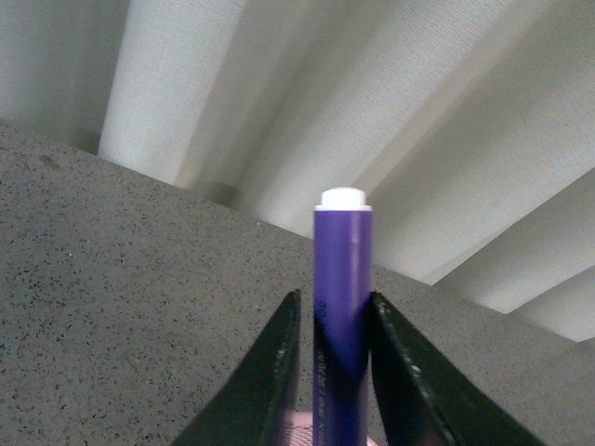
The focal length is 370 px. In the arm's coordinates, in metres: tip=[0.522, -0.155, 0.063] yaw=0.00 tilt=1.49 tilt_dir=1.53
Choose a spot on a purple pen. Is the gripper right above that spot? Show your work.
Purple pen: at (344, 216)
Going straight down, the gripper lands at: (329, 305)
Error right in the picture ≈ -0.012 m, ignoring height (the point only appears right of the landing spot because of the viewpoint)
Error up in the picture ≈ 0.003 m
Picture right, in the arm's axes = (cos(yaw), sin(yaw)) = (cos(0.00), sin(0.00)) = (1.000, 0.000)
Picture up, in the arm's axes = (-sin(yaw), cos(yaw)) = (0.000, 1.000)
Move = error right × picture right + error up × picture up = -0.012 × (1.000, 0.000) + 0.003 × (0.000, 1.000) = (-0.012, 0.003) m
New position = tip + move = (0.522, -0.155) + (-0.012, 0.003) = (0.510, -0.152) m
Length of the move = √((-0.012)² + 0.003²) = 0.012 m
Lined up (within 0.02 m)? 0.012 < 0.02, so yes
